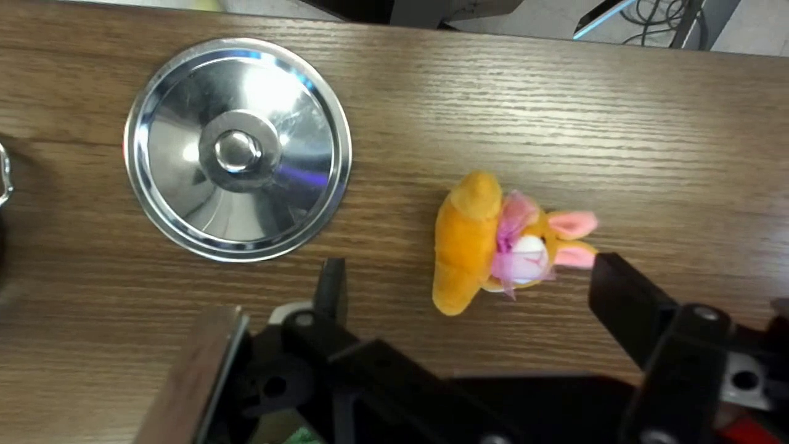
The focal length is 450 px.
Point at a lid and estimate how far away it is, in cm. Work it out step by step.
Location: (237, 148)
Edges: (159, 70), (318, 230)
Size in the image = sqrt((318 - 159)^2 + (230 - 70)^2) = 226 px
Actual size ≈ 9.9 cm
Distance from the camera = focal length * actual size / size in the image = 450 * 9.9 / 226 = 19.7 cm
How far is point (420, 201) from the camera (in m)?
0.21
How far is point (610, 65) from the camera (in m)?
0.22
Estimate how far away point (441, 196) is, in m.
0.22
